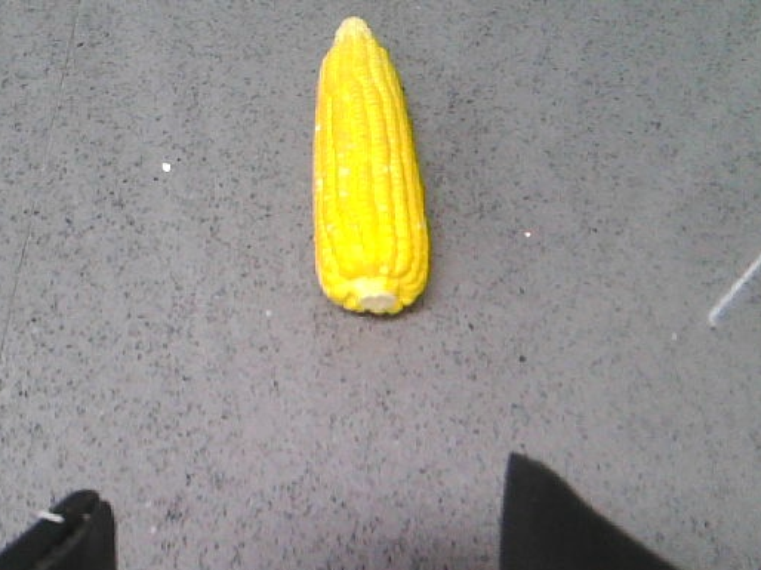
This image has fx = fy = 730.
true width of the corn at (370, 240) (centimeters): 4.8
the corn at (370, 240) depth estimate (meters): 0.312
